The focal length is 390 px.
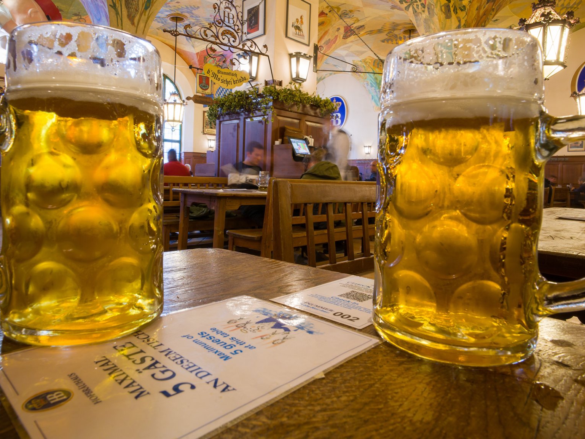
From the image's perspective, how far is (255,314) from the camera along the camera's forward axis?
452 millimetres

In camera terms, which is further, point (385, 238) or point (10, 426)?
point (385, 238)

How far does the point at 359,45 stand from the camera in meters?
11.9

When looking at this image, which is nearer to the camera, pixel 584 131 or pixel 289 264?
pixel 584 131

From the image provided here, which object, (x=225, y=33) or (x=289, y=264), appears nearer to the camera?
(x=289, y=264)

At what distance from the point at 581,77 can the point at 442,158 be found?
12.2 metres

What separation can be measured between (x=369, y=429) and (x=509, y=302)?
0.19 m

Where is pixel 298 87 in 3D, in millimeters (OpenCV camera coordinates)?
(89, -2136, 6290)

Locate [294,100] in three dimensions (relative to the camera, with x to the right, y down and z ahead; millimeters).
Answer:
(21, -1904, 6214)

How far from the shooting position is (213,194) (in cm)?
278

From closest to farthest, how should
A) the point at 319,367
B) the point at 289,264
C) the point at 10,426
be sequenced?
the point at 10,426
the point at 319,367
the point at 289,264

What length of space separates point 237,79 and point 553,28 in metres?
3.86

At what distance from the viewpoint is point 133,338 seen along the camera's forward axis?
37 centimetres

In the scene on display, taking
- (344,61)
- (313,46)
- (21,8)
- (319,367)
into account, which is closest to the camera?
(319,367)

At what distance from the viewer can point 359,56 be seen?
1274 cm

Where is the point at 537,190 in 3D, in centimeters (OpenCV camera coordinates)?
(22, -3, 36)

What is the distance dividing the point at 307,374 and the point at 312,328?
11 centimetres

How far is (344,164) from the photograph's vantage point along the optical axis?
4880mm

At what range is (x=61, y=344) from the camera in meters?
0.34

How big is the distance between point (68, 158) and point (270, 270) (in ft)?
1.37

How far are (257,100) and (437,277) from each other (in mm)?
6179

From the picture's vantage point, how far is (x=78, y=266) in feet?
1.19

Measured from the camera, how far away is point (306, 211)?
1273 millimetres
